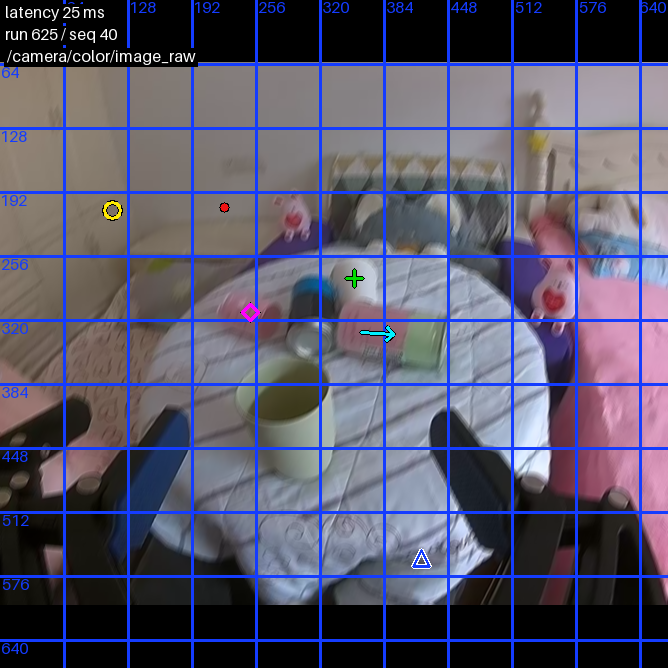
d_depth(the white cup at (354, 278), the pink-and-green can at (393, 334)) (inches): 4
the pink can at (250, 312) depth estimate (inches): 18
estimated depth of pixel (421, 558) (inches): 11
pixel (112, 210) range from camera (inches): 68
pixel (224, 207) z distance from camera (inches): 66
